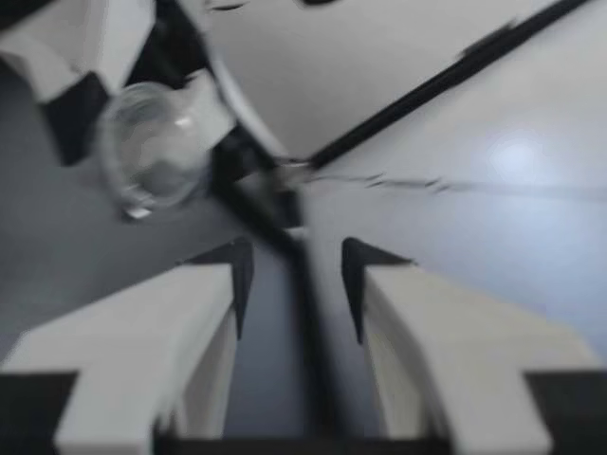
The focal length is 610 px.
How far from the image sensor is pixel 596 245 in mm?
581

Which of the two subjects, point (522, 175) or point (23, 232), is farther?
point (522, 175)

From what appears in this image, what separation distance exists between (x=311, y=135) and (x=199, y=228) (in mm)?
328

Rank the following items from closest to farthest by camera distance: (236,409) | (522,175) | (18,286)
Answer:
1. (18,286)
2. (236,409)
3. (522,175)

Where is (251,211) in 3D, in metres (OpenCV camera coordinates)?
(-0.056, -0.028, 0.699)

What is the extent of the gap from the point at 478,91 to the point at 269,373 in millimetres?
422

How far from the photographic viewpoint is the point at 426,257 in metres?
0.69

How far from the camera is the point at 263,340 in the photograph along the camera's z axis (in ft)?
1.93

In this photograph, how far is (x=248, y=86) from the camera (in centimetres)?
87.3

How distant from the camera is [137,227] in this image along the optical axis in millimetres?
506

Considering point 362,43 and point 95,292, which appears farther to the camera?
point 362,43

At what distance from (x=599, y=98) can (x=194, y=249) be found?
0.45 metres

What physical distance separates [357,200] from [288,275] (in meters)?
0.13

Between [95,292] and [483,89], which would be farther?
[483,89]

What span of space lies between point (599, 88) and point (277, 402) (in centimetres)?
46.9

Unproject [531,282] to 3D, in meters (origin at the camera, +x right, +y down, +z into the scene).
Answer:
(0.231, 0.046, 0.603)

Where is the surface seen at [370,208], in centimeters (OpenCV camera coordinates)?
(8.7, -3.5, 75.7)

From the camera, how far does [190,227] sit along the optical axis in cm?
58.1

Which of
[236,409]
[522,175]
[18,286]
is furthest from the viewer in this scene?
[522,175]

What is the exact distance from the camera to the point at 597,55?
0.66 m

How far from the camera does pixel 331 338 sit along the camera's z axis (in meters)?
0.69

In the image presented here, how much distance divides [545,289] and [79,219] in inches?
17.09

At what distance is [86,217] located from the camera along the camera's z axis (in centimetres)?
45.6
